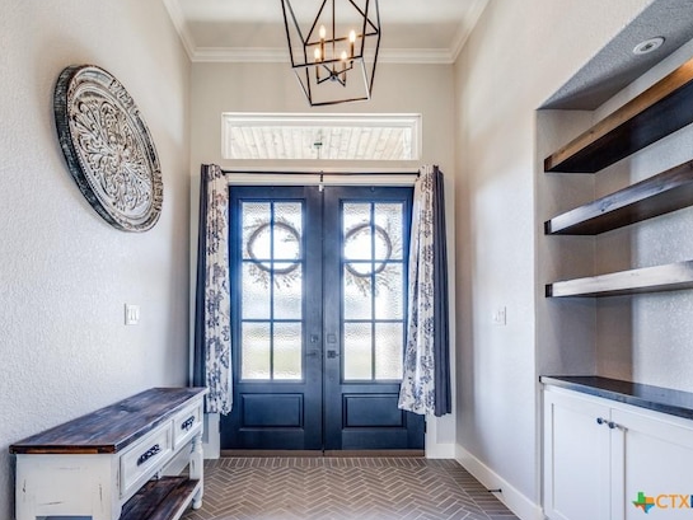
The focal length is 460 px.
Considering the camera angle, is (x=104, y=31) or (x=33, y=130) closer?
(x=33, y=130)

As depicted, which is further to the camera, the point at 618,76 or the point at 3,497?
the point at 618,76

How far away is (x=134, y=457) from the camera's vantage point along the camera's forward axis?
6.13 feet

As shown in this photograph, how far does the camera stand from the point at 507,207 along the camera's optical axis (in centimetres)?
307

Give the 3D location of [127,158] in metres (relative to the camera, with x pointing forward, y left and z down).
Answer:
(2.50, 1.20, -0.56)

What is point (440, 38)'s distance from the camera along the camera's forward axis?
13.1 ft

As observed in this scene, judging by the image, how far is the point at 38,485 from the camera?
5.41 ft

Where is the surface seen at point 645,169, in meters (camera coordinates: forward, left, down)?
(2.37, -1.51, -0.46)

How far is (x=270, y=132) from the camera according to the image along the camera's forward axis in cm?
424

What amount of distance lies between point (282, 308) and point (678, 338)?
2.83 m

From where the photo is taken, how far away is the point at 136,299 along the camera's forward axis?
2.82 m

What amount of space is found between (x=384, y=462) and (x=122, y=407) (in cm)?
234

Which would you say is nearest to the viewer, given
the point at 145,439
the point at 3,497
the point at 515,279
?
the point at 3,497

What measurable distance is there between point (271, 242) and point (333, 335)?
993mm

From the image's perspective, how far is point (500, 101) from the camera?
321 centimetres

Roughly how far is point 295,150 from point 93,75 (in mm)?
2165

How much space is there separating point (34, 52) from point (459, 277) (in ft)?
10.8

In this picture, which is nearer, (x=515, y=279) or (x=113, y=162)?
(x=113, y=162)

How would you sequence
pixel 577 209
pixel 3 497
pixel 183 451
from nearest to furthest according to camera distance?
pixel 3 497, pixel 577 209, pixel 183 451

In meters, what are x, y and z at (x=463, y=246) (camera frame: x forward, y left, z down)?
(3.93, -0.99, -0.12)

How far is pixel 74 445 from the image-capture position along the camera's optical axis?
5.43 feet

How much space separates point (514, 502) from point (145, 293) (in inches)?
106

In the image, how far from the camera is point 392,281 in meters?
4.14
